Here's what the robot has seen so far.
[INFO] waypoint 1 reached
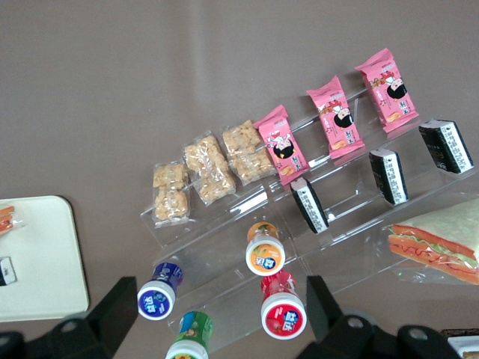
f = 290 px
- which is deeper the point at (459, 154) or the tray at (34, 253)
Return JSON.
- {"answer": "tray at (34, 253)"}
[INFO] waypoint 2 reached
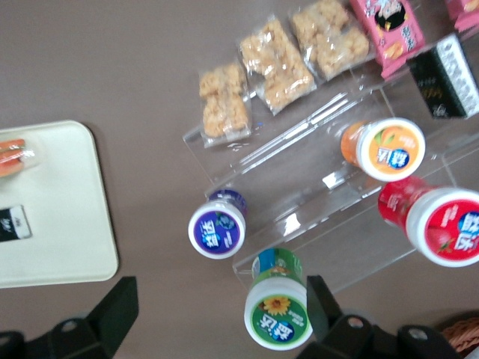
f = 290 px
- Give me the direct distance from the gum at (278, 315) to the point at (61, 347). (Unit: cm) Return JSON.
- {"answer_cm": 16.6}
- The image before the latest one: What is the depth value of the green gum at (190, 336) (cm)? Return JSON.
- {"answer_cm": 38.3}
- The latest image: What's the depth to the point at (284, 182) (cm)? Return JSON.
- {"answer_cm": 43.3}
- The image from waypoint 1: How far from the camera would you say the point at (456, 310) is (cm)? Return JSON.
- {"answer_cm": 58.1}
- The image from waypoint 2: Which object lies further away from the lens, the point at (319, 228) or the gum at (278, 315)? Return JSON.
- {"answer": "point at (319, 228)"}
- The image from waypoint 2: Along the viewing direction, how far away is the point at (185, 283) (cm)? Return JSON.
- {"answer_cm": 48.0}
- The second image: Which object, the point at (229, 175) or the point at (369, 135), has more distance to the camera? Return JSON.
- {"answer": "point at (229, 175)"}
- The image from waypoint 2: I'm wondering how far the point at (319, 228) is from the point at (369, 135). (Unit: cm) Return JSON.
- {"answer_cm": 21.7}
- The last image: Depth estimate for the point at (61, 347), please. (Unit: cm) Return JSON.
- {"answer_cm": 8.6}
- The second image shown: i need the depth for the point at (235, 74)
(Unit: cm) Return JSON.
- {"answer_cm": 38.7}
